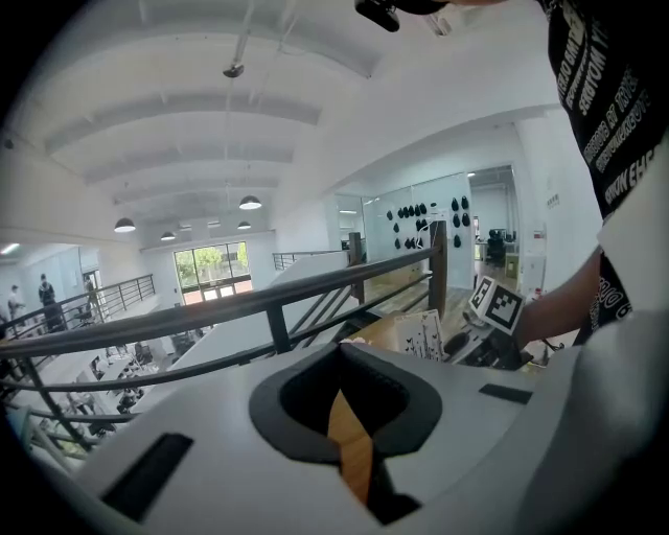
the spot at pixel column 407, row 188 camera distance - 3.46 m
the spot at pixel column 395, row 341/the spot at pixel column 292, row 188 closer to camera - The spot at pixel column 395, row 341
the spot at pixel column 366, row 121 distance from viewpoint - 1.81 m
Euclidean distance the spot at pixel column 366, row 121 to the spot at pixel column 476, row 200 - 5.32 m
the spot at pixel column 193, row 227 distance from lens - 4.44 m
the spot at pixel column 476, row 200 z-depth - 4.37 m
